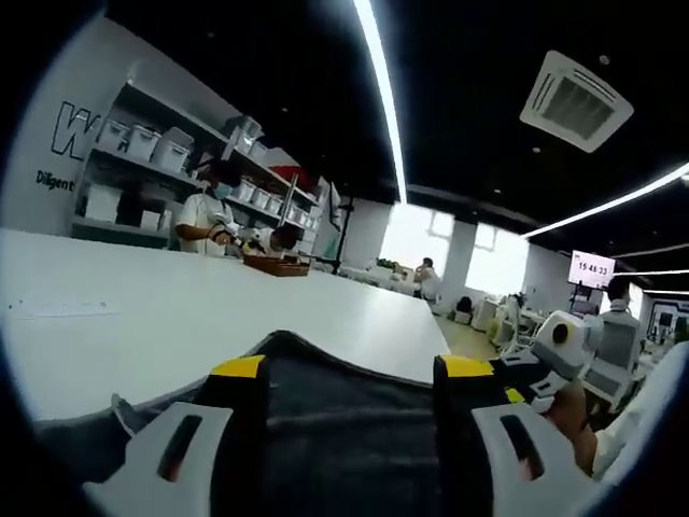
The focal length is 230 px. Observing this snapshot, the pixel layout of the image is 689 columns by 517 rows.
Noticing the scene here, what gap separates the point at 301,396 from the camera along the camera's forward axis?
0.231m

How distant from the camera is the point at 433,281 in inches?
175.65

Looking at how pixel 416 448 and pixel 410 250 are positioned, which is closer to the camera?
pixel 416 448

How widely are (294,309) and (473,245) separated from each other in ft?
17.703

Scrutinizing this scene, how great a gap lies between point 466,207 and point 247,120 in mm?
4689

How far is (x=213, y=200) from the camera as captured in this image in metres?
1.332

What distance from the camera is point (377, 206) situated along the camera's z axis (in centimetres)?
553.3

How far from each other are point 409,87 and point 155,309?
2.762m

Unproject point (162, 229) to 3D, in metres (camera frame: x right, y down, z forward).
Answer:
(-1.897, -0.287, 1.739)

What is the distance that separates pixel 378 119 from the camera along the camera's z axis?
2641 millimetres

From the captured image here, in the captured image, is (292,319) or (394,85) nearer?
(292,319)

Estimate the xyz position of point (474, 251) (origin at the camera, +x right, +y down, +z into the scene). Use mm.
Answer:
(3061, -160, 4917)

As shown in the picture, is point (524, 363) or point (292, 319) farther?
point (292, 319)

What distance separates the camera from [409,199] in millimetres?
5233

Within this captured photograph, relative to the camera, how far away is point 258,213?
3.167m

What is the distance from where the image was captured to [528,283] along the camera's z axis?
4463 millimetres

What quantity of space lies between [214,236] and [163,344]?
1026 mm

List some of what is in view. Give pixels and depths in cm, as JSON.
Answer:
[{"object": "towel", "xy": [345, 399], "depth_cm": 24.8}, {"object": "brown tray", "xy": [276, 265], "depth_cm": 106.1}]
